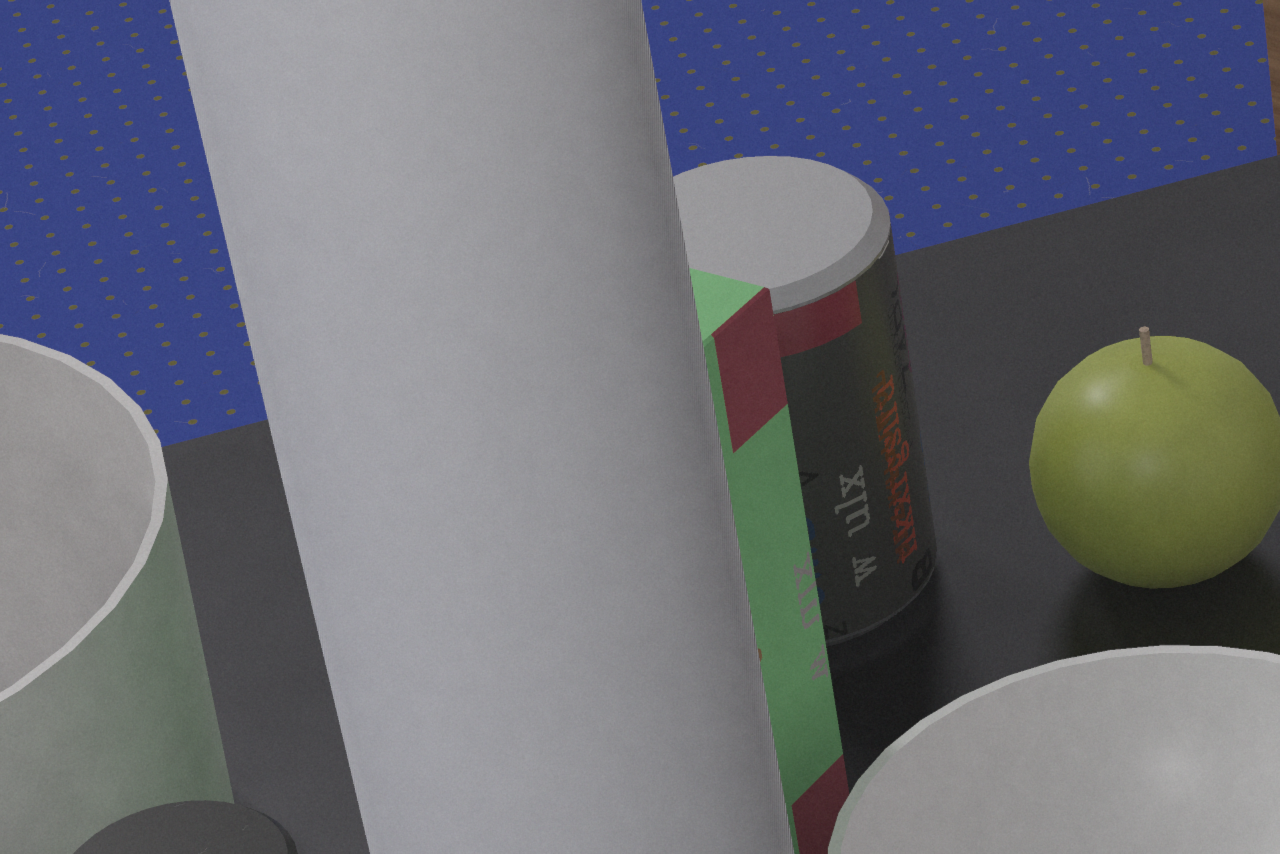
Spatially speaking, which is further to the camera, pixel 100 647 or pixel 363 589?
pixel 100 647

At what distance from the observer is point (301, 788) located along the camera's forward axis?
52.60 inches

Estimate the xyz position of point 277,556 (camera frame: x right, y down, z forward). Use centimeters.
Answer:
(-9.9, 3.5, 142.6)

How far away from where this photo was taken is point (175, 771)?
1.250 meters

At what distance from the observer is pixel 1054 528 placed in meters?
1.339

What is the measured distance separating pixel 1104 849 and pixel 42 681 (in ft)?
0.845

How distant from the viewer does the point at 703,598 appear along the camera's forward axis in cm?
91.1

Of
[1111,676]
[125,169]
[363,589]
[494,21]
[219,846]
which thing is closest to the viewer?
[494,21]

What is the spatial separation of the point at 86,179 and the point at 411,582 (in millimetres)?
2630

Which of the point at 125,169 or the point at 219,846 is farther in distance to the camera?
the point at 125,169

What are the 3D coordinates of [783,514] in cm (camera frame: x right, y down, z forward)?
(3.3, 2.0, 121.5)

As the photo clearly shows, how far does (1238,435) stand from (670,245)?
46.2 cm

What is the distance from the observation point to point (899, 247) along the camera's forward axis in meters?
3.270

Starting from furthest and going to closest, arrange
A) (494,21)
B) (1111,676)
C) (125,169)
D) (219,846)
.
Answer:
1. (125,169)
2. (1111,676)
3. (219,846)
4. (494,21)

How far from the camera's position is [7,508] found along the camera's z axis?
1.349m

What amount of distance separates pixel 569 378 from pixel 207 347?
7.992 feet

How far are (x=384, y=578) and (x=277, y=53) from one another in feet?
0.340

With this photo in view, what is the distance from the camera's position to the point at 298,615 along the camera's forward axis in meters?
1.401

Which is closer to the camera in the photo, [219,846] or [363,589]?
[363,589]

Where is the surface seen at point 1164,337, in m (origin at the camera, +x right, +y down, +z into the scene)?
(0.135, -0.023, 1.346)

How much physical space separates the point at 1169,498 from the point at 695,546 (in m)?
0.428

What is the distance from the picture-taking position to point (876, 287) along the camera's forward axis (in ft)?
4.295

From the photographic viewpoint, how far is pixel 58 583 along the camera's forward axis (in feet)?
4.445
